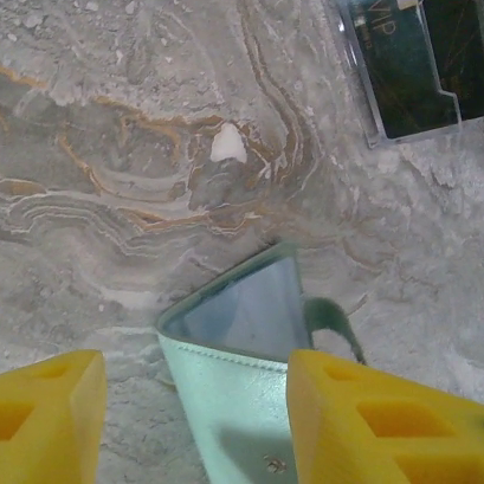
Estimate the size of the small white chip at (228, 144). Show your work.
Actual span: about 1.6 cm
Edge pixels: (228, 158), (229, 121)
Apparent span = sqrt((229 - 228)^2 + (158 - 121)^2) = 37 px
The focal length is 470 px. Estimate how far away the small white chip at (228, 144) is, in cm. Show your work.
Depth = focal length * actual span / apparent span = 470 * 1.6 / 37 = 20.3 cm
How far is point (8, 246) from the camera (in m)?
0.158
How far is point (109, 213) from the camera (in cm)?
18.0
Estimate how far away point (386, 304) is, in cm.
31.1
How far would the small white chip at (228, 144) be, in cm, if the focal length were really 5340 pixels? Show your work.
Depth = focal length * actual span / apparent span = 5340 * 1.6 / 37 = 230.9 cm
